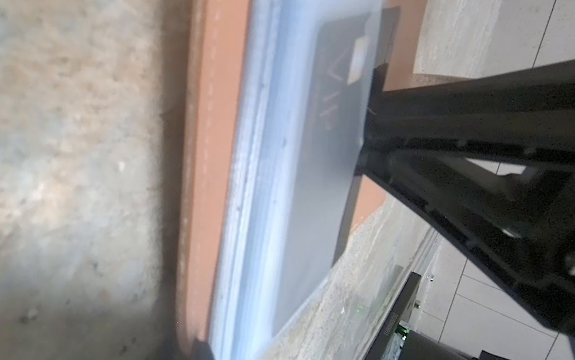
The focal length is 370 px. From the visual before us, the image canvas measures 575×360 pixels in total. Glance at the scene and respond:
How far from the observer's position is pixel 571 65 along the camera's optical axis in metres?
0.136

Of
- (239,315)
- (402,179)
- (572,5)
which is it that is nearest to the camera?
(239,315)

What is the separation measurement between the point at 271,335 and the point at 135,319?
57 millimetres

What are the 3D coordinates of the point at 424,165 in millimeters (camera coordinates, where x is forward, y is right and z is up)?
(147, 44, 6)

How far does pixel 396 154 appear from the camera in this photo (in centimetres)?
14.7

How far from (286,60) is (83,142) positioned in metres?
0.047

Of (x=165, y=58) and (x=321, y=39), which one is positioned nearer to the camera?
(x=165, y=58)

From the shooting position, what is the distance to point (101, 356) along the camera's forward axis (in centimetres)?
6.9

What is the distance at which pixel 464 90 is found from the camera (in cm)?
13.8

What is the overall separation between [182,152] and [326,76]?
47 mm

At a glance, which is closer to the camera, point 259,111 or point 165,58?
point 165,58

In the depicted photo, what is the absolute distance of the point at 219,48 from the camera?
6.6cm

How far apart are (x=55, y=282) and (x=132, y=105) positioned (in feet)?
0.096

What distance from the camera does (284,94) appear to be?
8.5 cm

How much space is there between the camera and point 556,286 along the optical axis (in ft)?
0.457

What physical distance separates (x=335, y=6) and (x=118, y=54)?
2.35 inches

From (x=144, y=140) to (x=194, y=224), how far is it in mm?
22

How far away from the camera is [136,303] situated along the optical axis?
73 mm

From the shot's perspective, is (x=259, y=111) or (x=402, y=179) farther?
(x=402, y=179)

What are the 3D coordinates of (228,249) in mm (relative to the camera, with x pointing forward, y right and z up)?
(89, -15, -15)

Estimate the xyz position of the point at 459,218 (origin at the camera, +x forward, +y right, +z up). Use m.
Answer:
(0.146, 0.053, -0.011)

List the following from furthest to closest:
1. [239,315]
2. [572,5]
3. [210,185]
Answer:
[572,5] → [239,315] → [210,185]

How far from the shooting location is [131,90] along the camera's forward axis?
0.055 metres
